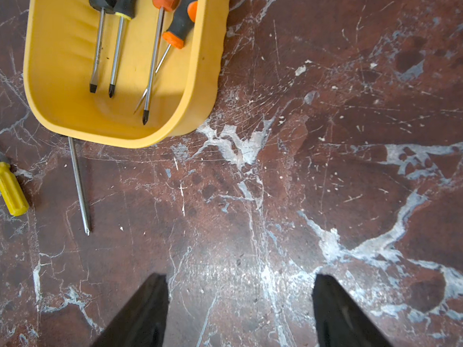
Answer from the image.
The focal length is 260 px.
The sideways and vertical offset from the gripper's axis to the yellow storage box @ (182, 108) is 0.037 m left and 0.029 m up.
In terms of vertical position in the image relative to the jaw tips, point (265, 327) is further down.
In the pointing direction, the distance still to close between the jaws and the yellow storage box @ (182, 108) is 0.094 m.
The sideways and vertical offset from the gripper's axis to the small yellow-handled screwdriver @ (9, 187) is 0.267 m left and 0.094 m down.
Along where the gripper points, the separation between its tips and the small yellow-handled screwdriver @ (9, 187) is 0.178 m.
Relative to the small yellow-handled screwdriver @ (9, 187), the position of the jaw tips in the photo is lower.
